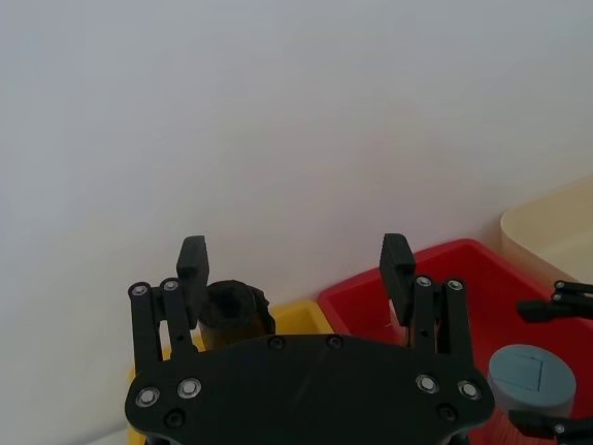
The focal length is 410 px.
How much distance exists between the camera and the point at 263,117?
0.313 metres

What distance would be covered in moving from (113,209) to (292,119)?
0.153m

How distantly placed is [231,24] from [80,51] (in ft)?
0.331

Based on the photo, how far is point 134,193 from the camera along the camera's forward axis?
0.295 m

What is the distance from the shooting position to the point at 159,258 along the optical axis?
327 millimetres

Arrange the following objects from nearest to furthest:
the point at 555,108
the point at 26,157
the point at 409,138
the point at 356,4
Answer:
the point at 26,157 < the point at 356,4 < the point at 409,138 < the point at 555,108

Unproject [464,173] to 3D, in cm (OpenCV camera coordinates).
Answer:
(17.1, -4.9, 41.6)

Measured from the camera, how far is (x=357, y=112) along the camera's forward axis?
1.126ft

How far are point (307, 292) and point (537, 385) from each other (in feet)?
0.652

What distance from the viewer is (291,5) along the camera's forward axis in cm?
29.0

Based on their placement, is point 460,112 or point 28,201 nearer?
point 28,201

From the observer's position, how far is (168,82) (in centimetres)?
27.8

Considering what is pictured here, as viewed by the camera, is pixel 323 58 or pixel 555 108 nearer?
pixel 323 58

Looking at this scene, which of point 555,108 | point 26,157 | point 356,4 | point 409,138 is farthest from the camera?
point 555,108

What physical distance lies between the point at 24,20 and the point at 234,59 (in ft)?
0.431

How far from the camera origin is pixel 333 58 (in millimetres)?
318

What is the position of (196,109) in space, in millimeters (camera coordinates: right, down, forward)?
(-73, -82, 292)

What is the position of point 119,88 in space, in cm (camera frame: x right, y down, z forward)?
(-12.0, -9.1, 26.7)

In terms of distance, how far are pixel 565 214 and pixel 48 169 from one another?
20.55 inches

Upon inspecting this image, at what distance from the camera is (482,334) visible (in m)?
0.412

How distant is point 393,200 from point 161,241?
216mm

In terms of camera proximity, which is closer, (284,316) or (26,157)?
(26,157)

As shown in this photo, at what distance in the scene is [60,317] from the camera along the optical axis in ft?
1.049
